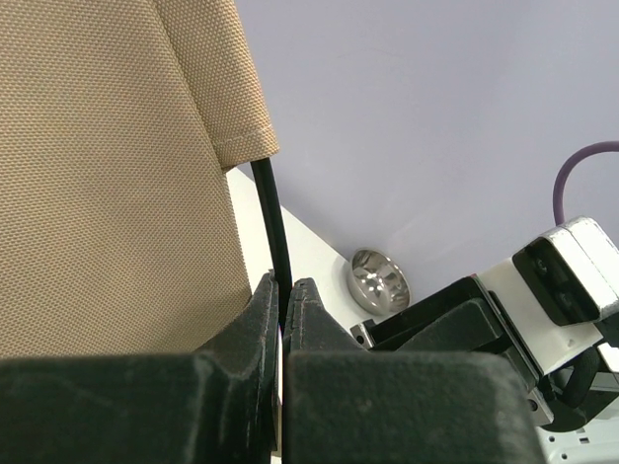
> Under 8 inches from the camera, pixel (31, 38)? Return a boolean.
True
> Is it pixel (415, 58) or the black pole at (274, 223) that's closer to the camera? Answer in a sentence.
Of pixel (415, 58) and the black pole at (274, 223), the one in front from the camera's view is the black pole at (274, 223).
> Need to know the nearer one: pixel (346, 303) or pixel (136, 83). Answer in a sentence.
Between pixel (136, 83) and pixel (346, 303), the nearer to the camera turns out to be pixel (136, 83).
